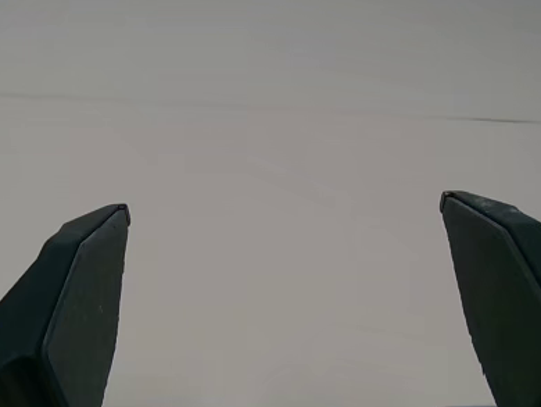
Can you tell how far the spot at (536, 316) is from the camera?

8.3 cm, roughly.

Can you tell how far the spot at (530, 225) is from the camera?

9.6 cm, roughly.

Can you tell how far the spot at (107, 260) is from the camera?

10.8 cm, roughly.

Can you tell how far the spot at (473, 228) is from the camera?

10.6 cm, roughly.

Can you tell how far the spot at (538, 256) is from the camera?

8.9 cm, roughly.

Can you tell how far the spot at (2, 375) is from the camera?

7.1 cm, roughly.

